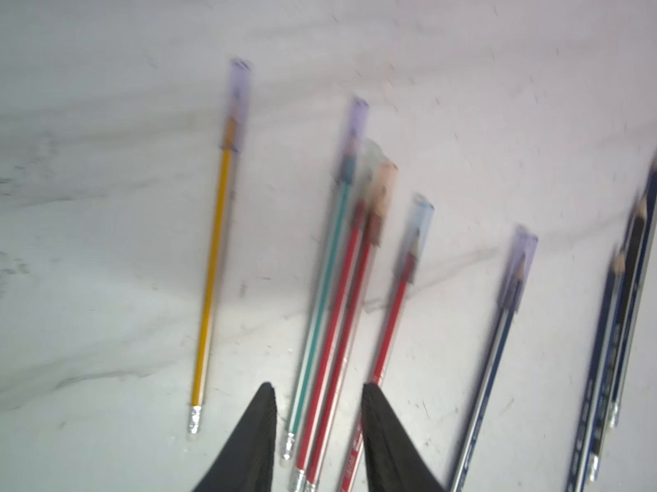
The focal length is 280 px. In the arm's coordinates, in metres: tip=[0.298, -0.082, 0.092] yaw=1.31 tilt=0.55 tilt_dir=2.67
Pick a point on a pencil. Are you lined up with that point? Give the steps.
Pencil: pixel (240, 70)
Where the gripper would land: (307, 340)
Error right in the picture ~ -0.040 m
Error up in the picture ~ 0.151 m
Picture right, in the arm's axes = (cos(yaw), sin(yaw)) = (cos(1.31), sin(1.31)) = (0.258, 0.966)
Picture up, in the arm's axes = (-sin(yaw), cos(yaw)) = (-0.966, 0.258)
Move = error right * picture right + error up * picture up = -0.040 * (0.258, 0.966) + 0.151 * (-0.966, 0.258) = (-0.156, 0.000) m
New position = tip + move = (0.298, -0.082) + (-0.156, 0.000) = (0.142, -0.082) m
Length of the move = sqrt((-0.156)**2 + 0.000**2) = 0.156 m
Lined up (within 0.02 m)? 0.156 >= 0.02, so no
